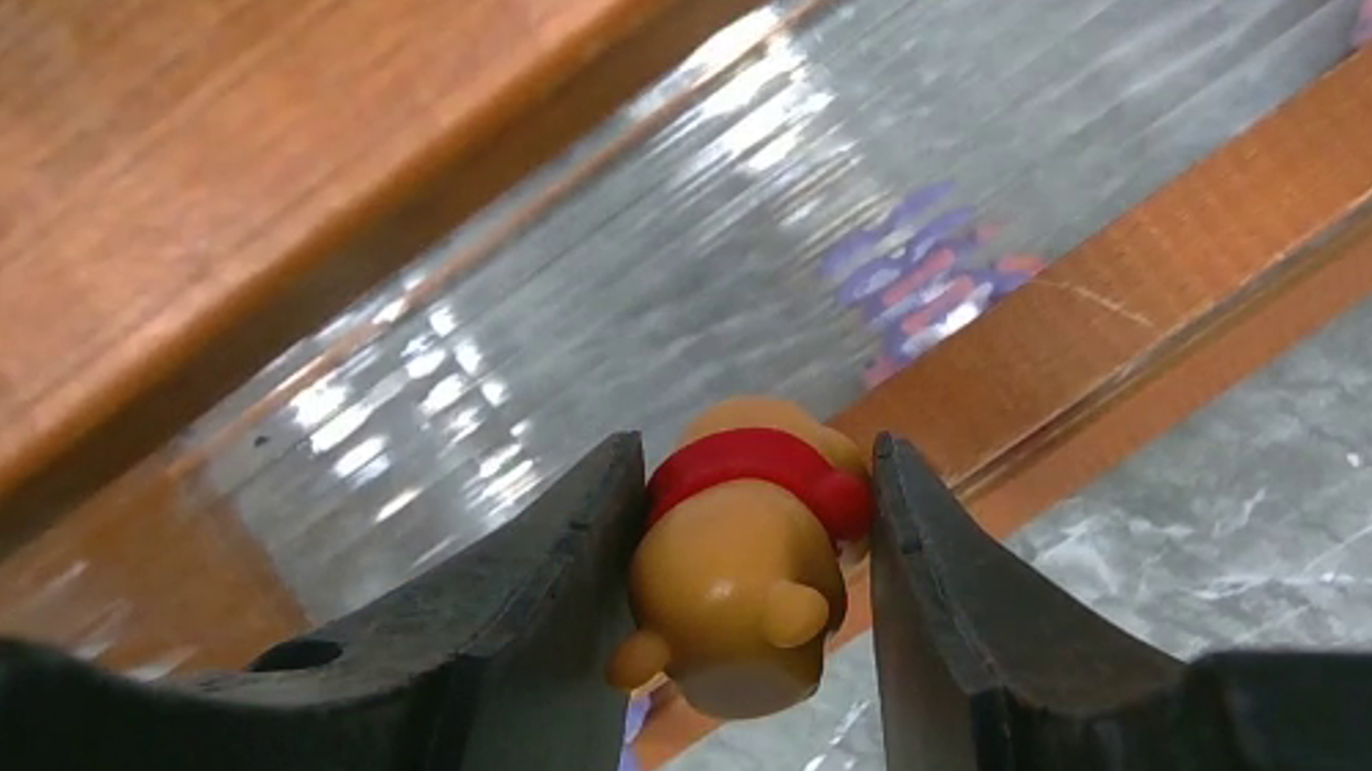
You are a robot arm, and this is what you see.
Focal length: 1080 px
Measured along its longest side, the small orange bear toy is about 4.2 centimetres.
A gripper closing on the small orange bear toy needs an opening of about 2.5 centimetres.
